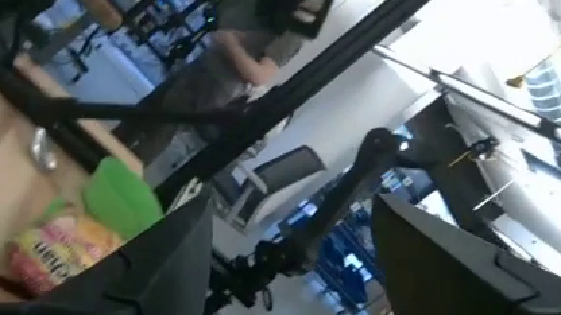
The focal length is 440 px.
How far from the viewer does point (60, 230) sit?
40.5 centimetres

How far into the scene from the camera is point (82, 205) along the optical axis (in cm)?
55.3

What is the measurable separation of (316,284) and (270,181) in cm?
289.7

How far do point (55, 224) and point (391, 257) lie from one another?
396 millimetres

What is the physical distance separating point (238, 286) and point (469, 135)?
500.6 centimetres

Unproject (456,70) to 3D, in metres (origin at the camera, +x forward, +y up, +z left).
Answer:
(3.853, 0.761, -1.531)

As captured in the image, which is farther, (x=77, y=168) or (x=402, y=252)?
(x=77, y=168)

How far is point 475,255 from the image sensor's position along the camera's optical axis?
7.5 centimetres

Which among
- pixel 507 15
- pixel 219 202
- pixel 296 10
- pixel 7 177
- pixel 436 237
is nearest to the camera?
pixel 436 237

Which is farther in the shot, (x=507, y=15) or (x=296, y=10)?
(x=507, y=15)

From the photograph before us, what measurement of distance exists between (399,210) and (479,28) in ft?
13.241

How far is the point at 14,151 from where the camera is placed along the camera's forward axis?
0.502m

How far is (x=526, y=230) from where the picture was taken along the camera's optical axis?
16.551 ft

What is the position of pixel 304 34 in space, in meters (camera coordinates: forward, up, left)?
(0.321, 0.091, -0.017)

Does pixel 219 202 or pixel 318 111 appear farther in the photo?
pixel 318 111

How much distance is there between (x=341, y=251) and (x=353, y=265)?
264 millimetres

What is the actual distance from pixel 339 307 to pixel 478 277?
18.214 ft

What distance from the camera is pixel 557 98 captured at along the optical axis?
3192 millimetres

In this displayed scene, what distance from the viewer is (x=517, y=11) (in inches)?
125.12

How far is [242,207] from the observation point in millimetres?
2671

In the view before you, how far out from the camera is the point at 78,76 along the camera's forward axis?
3147 mm

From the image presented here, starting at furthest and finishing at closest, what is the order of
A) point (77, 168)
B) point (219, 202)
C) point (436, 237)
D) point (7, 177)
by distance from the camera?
point (219, 202)
point (77, 168)
point (7, 177)
point (436, 237)

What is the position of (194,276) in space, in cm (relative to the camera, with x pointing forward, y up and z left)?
(8.5, -2.3, 1.7)
